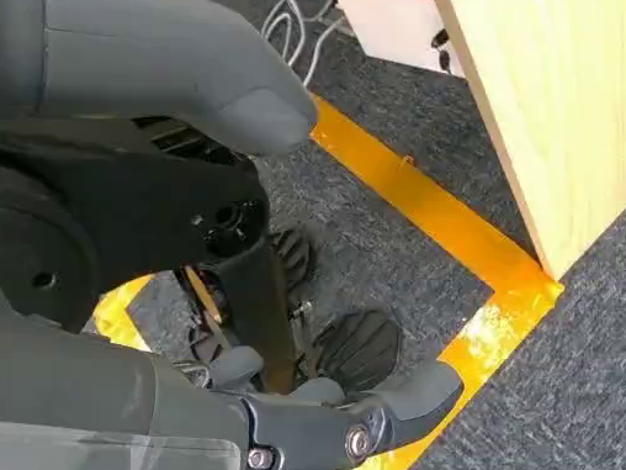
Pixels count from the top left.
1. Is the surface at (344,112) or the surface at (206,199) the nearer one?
The surface at (206,199), it seems.
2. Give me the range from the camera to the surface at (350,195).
Approximately 81.4 centimetres.
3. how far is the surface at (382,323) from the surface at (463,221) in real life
Close to 17.5 centimetres.
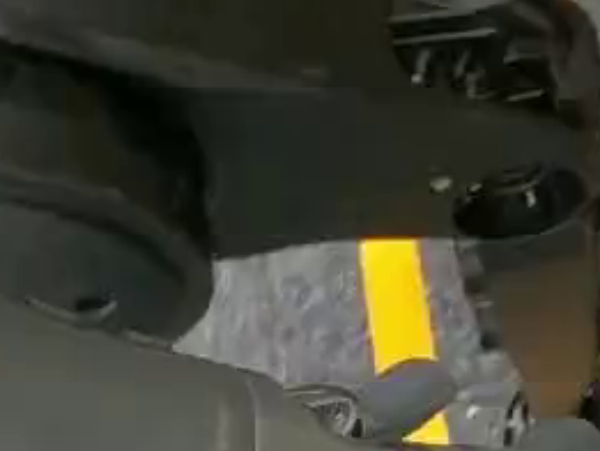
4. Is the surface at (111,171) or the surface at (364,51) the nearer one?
The surface at (111,171), it seems.
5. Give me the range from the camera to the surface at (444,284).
Approximately 86.9 centimetres.
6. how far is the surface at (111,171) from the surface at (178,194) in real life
Close to 2.4 centimetres.
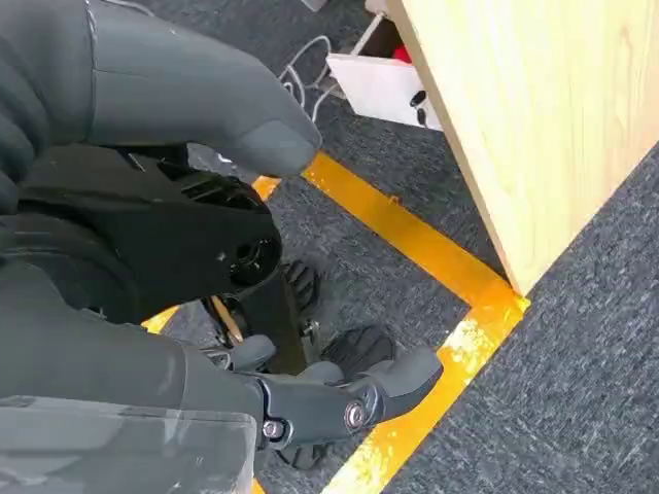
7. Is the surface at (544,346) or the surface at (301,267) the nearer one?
The surface at (544,346), it seems.
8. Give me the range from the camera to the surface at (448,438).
Approximately 60.0 centimetres.
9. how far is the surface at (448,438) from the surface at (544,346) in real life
Close to 17.9 centimetres.
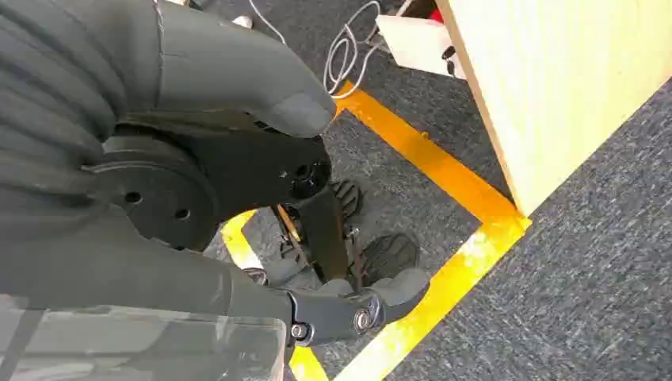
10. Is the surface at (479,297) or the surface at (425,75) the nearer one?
The surface at (479,297), it seems.
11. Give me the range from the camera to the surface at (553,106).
Approximately 39.9 centimetres.
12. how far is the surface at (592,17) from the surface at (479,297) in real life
Close to 43.4 centimetres.
